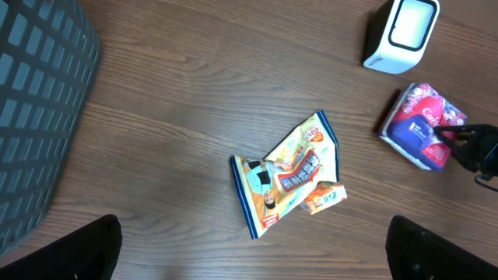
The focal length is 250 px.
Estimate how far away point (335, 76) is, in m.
0.495
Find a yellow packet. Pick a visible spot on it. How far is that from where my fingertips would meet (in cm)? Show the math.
Where the fingertips would meet: at (247, 230), depth ~ 9.5 cm
Yellow packet: at (277, 179), depth ~ 42.0 cm
Forward = object depth - fingertip depth = 42.0 - 9.5 = 32.5 cm
Right of the fingertips ~ 4.6 cm
Down from the fingertips ~ 3.0 cm
Straight-line distance = sqrt(forward**2 + right**2 + down**2) = sqrt(32.5**2 + 4.6**2 + 3.0**2) = 33.0 cm
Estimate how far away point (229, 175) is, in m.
0.453
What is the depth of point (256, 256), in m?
0.455
